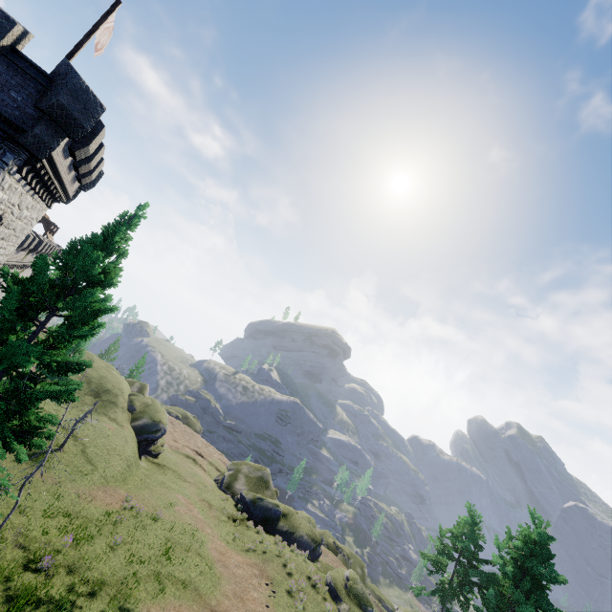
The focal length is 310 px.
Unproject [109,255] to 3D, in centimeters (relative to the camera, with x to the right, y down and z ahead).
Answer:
(-705, -180, 1098)

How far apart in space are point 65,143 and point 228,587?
1090 inches

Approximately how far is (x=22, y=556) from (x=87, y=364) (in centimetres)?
1093

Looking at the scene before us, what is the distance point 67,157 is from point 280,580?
31642 mm

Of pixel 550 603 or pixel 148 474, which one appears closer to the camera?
pixel 550 603

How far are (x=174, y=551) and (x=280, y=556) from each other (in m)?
10.3

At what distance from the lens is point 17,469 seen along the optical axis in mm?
20375

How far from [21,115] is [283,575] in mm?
33063

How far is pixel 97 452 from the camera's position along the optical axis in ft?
91.5

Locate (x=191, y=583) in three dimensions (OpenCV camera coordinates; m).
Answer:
(-7.22, 17.56, 19.34)

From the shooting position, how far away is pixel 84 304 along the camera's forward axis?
10.3 meters

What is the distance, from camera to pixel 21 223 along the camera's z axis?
1606 centimetres

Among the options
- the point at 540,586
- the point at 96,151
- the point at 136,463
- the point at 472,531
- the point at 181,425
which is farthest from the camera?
the point at 181,425

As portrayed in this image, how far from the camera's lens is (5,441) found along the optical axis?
923 cm

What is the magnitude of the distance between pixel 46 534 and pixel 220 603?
11.0m

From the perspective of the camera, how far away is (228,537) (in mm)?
28719

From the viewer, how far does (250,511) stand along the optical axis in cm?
3606

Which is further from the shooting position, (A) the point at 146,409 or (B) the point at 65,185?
(A) the point at 146,409

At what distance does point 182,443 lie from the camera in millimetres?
59219

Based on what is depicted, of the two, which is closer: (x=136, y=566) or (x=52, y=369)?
(x=52, y=369)

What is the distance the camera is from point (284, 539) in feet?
106

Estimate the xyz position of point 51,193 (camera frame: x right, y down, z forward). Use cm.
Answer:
(-1392, -614, 1672)

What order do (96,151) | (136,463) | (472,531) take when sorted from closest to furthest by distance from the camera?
1. (96,151)
2. (472,531)
3. (136,463)
